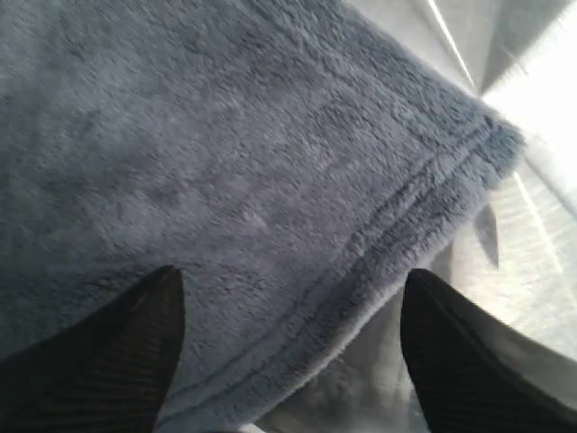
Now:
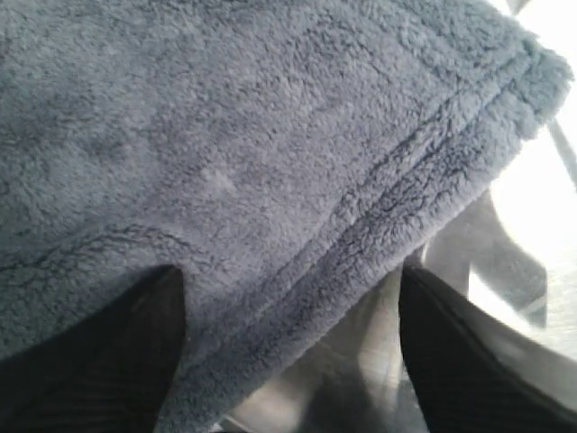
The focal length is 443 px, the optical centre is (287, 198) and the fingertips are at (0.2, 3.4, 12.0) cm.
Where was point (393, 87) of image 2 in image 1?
[389, 150]
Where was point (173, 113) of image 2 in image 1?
[220, 167]
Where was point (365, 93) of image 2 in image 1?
[368, 154]
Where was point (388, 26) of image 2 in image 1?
[383, 104]
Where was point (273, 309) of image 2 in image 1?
[305, 329]
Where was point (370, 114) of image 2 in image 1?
[372, 169]
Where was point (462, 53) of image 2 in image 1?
[439, 125]
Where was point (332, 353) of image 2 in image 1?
[346, 366]
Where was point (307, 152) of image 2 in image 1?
[324, 198]
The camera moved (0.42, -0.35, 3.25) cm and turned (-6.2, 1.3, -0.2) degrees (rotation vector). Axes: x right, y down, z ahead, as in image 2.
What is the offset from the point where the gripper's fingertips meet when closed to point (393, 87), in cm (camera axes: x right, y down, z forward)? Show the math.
Match in image 1: (389, 150)
Lens distortion: small
Without the rotation = (389, 150) rotated by (6.2, -1.3, 0.2) degrees = (380, 101)
Disparity in y = 101 − 87 = 14 px
Pixels from centre = 101 − 198 = -97 px
Depth = (focal length × move down − pixels from centre × move ahead) ÷ disparity = (443 × (-0.35) − (-97) × 3.25) ÷ 14 = (-155.05 − (-315.25)) ÷ 14 = 160.2 ÷ 14 = 11.4 cm
Right of the camera = (x − centre x) × depth ÷ focal length = (393 − 287) × 11.4 ÷ 443 = 2.7 cm
Down from the camera = (y − centre y) × depth ÷ focal length = (87 − 198) × 11.4 ÷ 443 = -2.9 cm
From the fingertips = (right, down, depth) − fingertips = (2.7, -2.9, 11.4) − (0.2, 3.4, 12.0) = (2.5, -6.3, -0.6) cm
If I closed now, would that point be between the fingertips? no
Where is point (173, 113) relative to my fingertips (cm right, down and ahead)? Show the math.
Match in image 1: (220, 167)
Lens distortion: small
Without the rotation = (220, 167) rotated by (6.2, -1.3, 0.2) degrees = (209, 118)
Disparity in x = 209 − 173 = 36 px
Pixels from centre = 209 − 287 = -78 px
Depth = (focal length × move right − pixels from centre × move ahead) ÷ disparity = (443 × 0.42 − (-78) × 3.25) ÷ 36 = (186.06 − (-253.5)) ÷ 36 = 439.56 ÷ 36 = 12.2 cm
Right of the camera = (x − centre x) × depth ÷ focal length = (173 − 287) × 12.2 ÷ 443 = -3.1 cm
Down from the camera = (y − centre y) × depth ÷ focal length = (113 − 198) × 12.2 ÷ 443 = -2.3 cm
From the fingertips = (right, down, depth) − fingertips = (-3.1, -2.3, 12.2) − (0.2, 3.4, 12.0) = (-3.3, -5.7, 0.2) cm
If I closed now, would that point be between the fingertips? no
